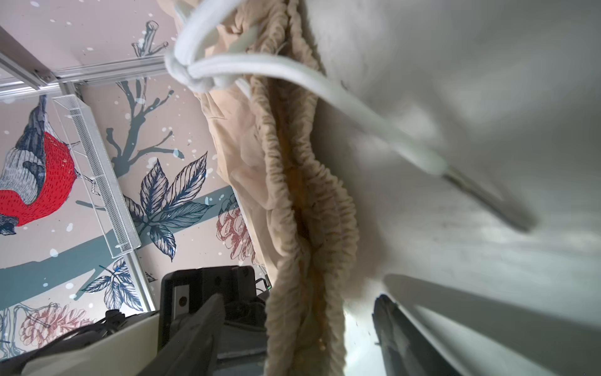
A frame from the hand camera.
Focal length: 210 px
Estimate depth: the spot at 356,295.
13.4 cm
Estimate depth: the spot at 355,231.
9.3 cm
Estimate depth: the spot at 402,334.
7.4 cm
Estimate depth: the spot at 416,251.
7.7 cm
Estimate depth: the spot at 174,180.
75.6 cm
